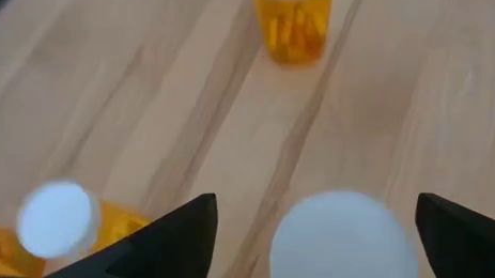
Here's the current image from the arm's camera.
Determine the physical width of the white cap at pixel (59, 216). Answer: about 1.1 inches
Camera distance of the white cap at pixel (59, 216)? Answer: about 4.7 inches
